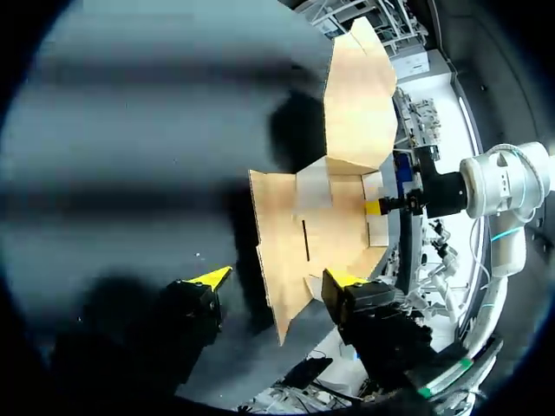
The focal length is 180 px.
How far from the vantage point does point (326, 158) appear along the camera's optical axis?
0.155 meters

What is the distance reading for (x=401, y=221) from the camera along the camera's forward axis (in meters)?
1.081

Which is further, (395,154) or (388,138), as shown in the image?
(395,154)

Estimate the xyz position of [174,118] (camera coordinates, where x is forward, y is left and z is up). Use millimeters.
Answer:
(103, 73, 59)

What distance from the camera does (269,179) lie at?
6.02 inches

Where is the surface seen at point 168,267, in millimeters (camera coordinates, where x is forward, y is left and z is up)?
(93, 68, -40)

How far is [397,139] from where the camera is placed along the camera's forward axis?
136.70 inches

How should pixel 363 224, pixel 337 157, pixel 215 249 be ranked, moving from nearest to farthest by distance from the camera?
pixel 215 249 → pixel 337 157 → pixel 363 224

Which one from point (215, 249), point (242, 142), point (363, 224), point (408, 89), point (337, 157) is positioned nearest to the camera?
point (215, 249)

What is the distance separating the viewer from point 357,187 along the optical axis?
0.939ft

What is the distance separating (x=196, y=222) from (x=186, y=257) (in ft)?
0.080

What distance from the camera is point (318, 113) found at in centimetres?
23.3

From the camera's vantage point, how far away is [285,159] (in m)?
0.175

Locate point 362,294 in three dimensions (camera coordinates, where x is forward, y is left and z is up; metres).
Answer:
(0.065, -0.036, -0.039)

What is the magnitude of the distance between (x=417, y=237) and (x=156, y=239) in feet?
6.074

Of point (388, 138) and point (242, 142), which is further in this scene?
point (388, 138)

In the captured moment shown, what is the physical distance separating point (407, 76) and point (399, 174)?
2469mm

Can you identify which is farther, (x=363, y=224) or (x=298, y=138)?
(x=363, y=224)

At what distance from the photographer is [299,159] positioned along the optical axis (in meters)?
0.189

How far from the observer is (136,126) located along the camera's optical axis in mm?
83

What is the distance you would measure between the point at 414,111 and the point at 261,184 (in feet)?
17.180

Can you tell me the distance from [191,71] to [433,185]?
32.1 centimetres

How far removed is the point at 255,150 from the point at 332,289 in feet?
0.397
